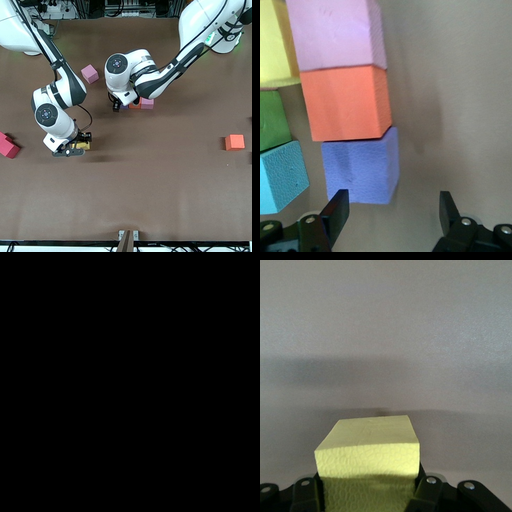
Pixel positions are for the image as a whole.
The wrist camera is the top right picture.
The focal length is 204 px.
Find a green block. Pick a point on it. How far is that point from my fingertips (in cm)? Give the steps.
Where the fingertips would meet: at (394, 205), depth ≈ 16.4 cm
Green block: at (260, 122), depth ≈ 20.1 cm
Ahead = object depth − fingertip depth = 20.1 − 16.4 = 3.7 cm
Right of the fingertips ≈ -13.6 cm
Down from the fingertips ≈ -6.8 cm
Total distance = √(ahead² + right² + down²) = √(3.7² + (-13.6)² + (-6.8)²) = 15.6 cm
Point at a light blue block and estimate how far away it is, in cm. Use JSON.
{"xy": [270, 178], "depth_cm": 19.4}
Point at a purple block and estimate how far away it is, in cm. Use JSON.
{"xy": [362, 167], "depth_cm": 17.3}
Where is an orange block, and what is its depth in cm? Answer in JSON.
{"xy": [348, 103], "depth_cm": 16.6}
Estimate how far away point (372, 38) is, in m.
0.16
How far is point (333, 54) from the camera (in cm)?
15.9
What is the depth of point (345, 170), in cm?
17.5
